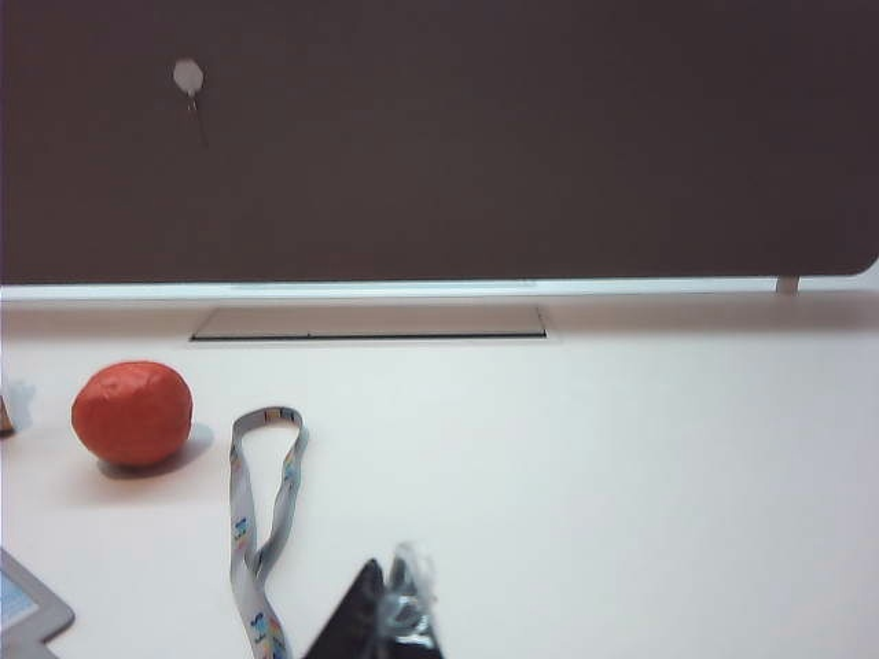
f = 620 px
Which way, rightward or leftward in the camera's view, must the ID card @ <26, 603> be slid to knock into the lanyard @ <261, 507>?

rightward

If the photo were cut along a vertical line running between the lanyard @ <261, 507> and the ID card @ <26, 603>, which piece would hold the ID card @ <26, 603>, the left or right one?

left

